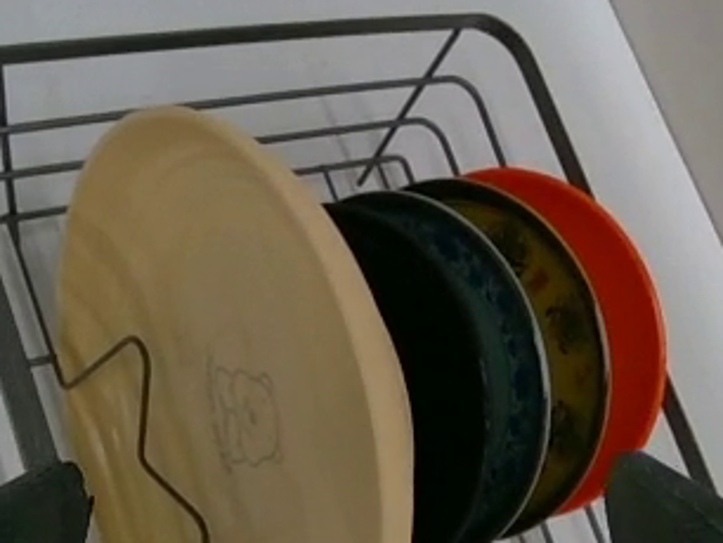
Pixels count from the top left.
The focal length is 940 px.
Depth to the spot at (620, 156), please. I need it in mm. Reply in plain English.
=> From the viewpoint of this photo, the spot at (620, 156) is 585 mm away.
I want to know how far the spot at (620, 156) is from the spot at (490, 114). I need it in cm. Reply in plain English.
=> The actual distance between the spot at (620, 156) and the spot at (490, 114) is close to 9.5 cm.
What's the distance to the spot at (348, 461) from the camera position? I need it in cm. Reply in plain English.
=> The distance from the camera to the spot at (348, 461) is 23.0 cm.
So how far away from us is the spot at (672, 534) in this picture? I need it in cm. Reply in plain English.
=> The spot at (672, 534) is at a depth of 11.2 cm.
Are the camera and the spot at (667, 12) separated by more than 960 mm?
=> Nope
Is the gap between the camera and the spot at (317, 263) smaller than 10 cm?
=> Nope
